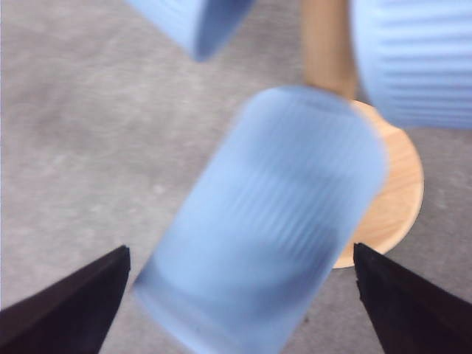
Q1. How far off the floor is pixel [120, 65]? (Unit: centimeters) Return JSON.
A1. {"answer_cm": 0.0}

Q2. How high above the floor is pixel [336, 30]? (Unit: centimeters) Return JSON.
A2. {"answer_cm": 15.4}

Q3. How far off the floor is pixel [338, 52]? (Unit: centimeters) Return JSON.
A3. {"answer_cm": 14.7}

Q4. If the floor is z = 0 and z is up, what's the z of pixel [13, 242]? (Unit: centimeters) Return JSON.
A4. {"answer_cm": 0.0}

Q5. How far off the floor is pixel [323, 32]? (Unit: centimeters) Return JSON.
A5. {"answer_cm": 15.2}

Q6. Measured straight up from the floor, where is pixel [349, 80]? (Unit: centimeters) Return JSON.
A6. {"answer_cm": 13.4}

